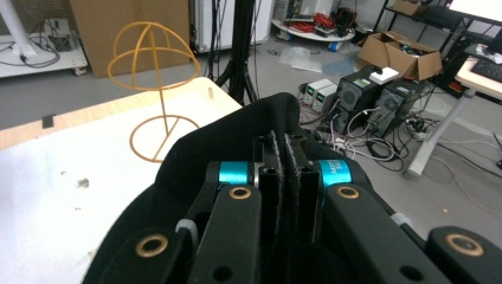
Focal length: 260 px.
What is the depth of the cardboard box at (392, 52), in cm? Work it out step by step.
Physical span ≈ 68.8 cm
Edges: (366, 41), (438, 72)
Span in the image = √((438 - 366)² + (72 - 41)²) = 78 px
Distance = focal length · physical span / span in the image = 260 · 68.8 / 78 = 229.3 cm
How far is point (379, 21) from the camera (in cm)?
293.6
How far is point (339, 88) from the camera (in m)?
1.62
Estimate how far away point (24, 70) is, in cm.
169.6
